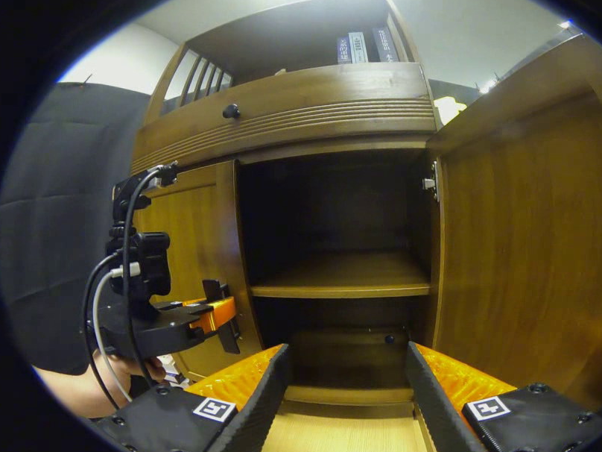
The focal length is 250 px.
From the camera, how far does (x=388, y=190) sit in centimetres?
59.7

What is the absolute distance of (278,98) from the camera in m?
0.305

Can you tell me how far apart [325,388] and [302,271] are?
11.37 inches

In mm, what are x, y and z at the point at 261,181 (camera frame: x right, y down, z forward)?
(-75, -93, 432)

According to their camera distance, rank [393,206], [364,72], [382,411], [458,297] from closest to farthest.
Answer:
[458,297]
[364,72]
[382,411]
[393,206]

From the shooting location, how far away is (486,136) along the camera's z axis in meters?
0.121

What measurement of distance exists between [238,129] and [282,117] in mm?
70

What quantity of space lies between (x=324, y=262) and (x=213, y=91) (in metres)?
0.709

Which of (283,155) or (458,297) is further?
(283,155)

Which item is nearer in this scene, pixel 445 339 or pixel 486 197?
pixel 486 197

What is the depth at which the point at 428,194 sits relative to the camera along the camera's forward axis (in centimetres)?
28.0

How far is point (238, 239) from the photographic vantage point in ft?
1.115

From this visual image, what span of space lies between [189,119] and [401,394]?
0.700 metres

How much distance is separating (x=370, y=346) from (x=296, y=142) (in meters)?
0.564

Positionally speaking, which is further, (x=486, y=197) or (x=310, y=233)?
(x=310, y=233)

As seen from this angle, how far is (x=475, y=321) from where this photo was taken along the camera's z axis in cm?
15.0

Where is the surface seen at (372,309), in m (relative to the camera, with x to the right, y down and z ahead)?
(0.204, 0.280, 0.639)

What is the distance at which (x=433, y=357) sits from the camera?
9.8 cm

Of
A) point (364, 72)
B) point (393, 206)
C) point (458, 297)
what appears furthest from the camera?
point (393, 206)

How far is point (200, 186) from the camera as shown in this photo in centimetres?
35.1

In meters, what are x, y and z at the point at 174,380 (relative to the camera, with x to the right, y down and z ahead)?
(-0.376, 0.442, 0.449)

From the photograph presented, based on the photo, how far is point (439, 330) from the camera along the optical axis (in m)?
0.237

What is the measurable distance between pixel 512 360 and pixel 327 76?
1.355ft
